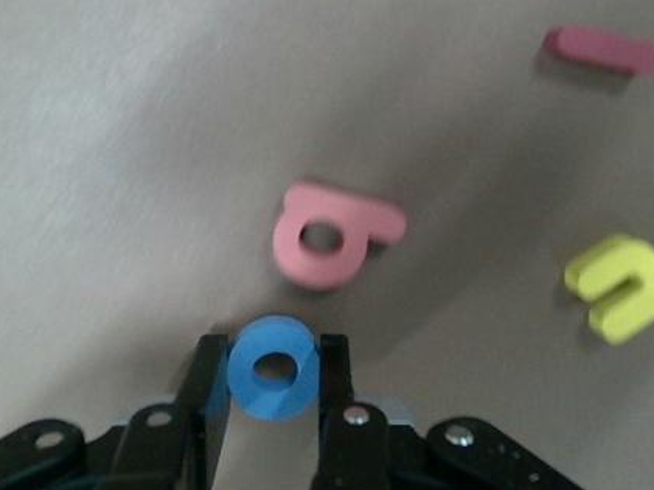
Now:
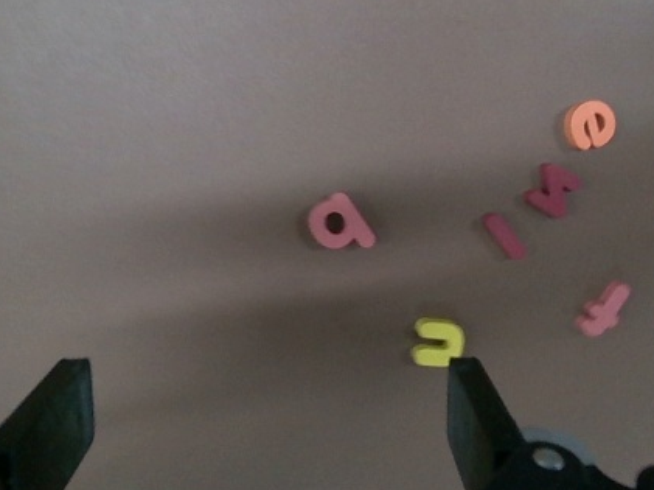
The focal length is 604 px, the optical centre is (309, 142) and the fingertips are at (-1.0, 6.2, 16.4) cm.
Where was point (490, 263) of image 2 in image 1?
[609, 106]
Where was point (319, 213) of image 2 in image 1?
[284, 241]
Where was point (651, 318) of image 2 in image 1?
out of view
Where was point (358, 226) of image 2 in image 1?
[361, 216]
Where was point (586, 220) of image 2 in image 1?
out of view
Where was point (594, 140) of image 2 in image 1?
out of view
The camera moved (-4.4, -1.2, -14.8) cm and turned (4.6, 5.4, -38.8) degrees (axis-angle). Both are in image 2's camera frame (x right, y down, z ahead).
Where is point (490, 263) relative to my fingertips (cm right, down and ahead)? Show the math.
Match in image 1: (609, 106)
Lens distortion: small
Without the rotation = (609, 106) rotated by (-4.6, -5.4, 38.8) degrees = (490, 324)
Parallax in y = 324 - 263 = 61 px
Pixels from centre = 324 - 142 = 182 px
Depth = (focal length · move down - pixels from centre · move ahead) / parallax = (604 · (-1.2) - 182 · (-14.8)) / 61 = (-724.8 - (-2693.6)) / 61 = 1968.8 / 61 = 32.3 cm
Right of the camera = (x - centre x) · depth / focal length = (490 - 309) · 32.3 / 604 = 9.7 cm
Down from the camera = (y - centre y) · depth / focal length = (263 - 142) · 32.3 / 604 = 6.5 cm
From the fingertips = (right, down, depth) - fingertips = (9.7, 6.5, 32.3) - (-1.0, 6.2, 16.4) = (10.7, 0.3, 15.9) cm
Between the fingers? no
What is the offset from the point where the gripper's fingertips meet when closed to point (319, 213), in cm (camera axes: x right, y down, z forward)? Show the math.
Match in image 1: (284, 241)
Lens distortion: small
Without the rotation = (284, 241) rotated by (-4.6, -5.4, 38.8) degrees = (156, 232)
Parallax in x = 156 - 319 = -163 px
Pixels from centre = 156 - 309 = -153 px
Depth = (focal length · move right - pixels from centre · move ahead) / parallax = (604 · (-4.4) - (-153) · (-14.8)) / (-163) = (-2657.6 - 2264.4) / (-163) = -4922 / (-163) = 30.2 cm
Right of the camera = (x - centre x) · depth / focal length = (319 - 309) · 30.2 / 604 = 0.5 cm
Down from the camera = (y - centre y) · depth / focal length = (213 - 142) · 30.2 / 604 = 3.5 cm
From the fingertips = (right, down, depth) - fingertips = (0.5, 3.5, 30.2) - (-1.0, 6.2, 16.4) = (1.5, -2.7, 13.8) cm
Between the fingers? no
